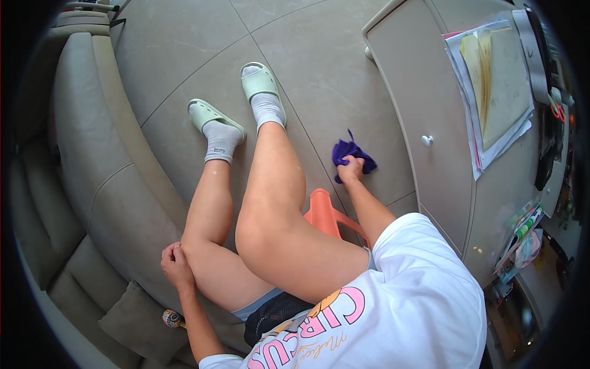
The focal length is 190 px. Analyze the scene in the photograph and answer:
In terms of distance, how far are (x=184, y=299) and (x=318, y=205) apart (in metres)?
0.495

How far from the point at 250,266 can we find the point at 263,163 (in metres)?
0.165

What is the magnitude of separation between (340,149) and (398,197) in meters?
0.321

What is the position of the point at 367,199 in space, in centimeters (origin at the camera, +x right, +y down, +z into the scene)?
(16.6, 5.1, 43.4)

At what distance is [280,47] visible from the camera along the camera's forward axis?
490 millimetres

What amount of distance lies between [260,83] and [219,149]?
22.3 cm

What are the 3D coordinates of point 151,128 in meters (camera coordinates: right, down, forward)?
(-0.618, -0.209, 0.597)

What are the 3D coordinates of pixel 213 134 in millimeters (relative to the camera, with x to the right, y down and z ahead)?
(-251, -128, 510)

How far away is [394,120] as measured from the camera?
575 mm

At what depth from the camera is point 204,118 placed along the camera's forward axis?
0.512m

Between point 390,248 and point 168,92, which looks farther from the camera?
point 168,92

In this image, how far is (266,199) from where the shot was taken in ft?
0.874

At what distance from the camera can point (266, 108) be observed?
1.577ft

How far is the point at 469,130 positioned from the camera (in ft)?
0.608

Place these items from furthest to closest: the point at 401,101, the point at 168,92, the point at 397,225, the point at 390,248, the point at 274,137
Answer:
the point at 168,92, the point at 401,101, the point at 274,137, the point at 397,225, the point at 390,248

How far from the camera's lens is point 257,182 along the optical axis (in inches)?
11.33

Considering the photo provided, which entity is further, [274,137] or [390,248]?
[274,137]

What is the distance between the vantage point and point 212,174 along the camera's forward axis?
1.560 ft

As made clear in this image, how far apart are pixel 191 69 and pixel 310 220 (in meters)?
0.676

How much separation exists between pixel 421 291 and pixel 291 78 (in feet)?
1.976

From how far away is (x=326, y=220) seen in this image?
0.582 metres

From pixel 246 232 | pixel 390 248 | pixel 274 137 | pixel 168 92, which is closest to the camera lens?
pixel 246 232

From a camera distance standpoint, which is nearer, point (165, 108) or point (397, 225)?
point (397, 225)
